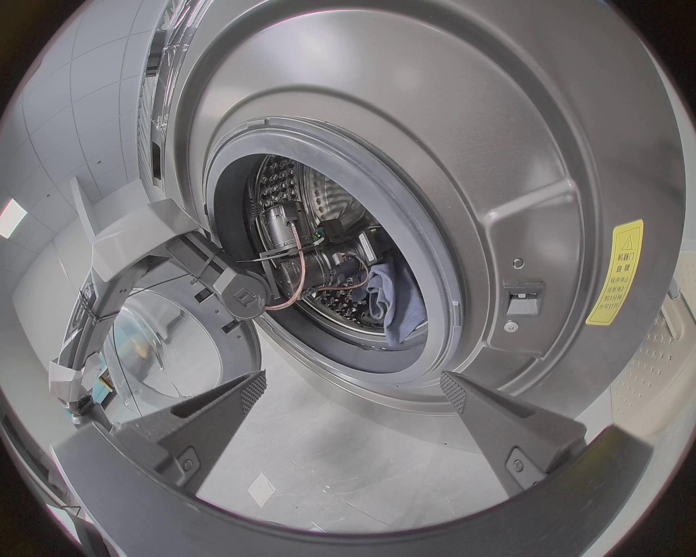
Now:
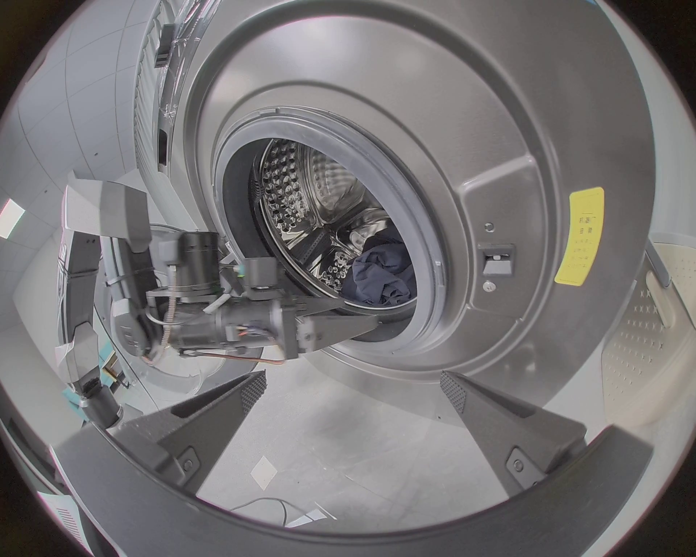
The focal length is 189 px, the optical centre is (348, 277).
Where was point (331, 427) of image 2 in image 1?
[331, 451]
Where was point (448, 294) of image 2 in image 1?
[463, 332]
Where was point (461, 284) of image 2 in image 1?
[479, 322]
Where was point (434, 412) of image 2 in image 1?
[440, 438]
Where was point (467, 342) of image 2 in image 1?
[480, 378]
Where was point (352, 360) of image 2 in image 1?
[354, 388]
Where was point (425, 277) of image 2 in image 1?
[439, 313]
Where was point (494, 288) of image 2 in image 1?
[517, 328]
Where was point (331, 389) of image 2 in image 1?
[331, 411]
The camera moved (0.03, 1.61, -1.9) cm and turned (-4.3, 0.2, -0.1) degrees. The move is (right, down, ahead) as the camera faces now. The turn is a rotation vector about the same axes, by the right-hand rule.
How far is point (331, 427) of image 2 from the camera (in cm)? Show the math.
In image 1: (331, 451)
Lens distortion: too large to triangulate
Depth ≈ 47.0 cm
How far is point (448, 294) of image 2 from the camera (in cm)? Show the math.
In image 1: (463, 332)
Lens distortion: too large to triangulate
Depth ≈ 13.6 cm
